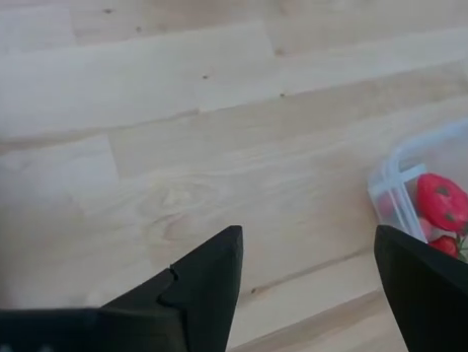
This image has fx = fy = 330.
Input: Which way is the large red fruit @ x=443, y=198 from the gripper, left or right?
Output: That's right.
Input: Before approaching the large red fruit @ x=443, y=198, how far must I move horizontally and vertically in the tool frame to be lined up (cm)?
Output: It's 15.8 cm right and 7.4 cm down.
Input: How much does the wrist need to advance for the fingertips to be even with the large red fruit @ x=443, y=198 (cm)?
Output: It's 22.2 cm.
